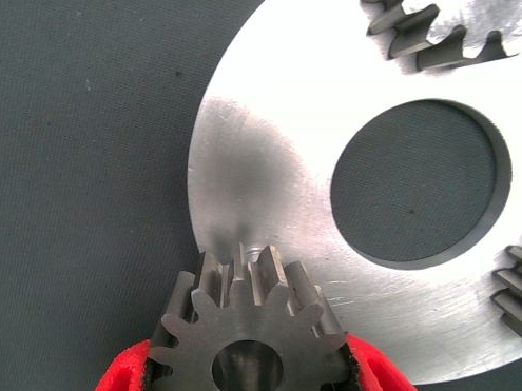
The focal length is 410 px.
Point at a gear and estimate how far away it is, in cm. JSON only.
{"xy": [249, 364], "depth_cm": 9.1}
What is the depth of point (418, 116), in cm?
12.2
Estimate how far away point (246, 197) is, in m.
0.128
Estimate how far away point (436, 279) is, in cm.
13.1
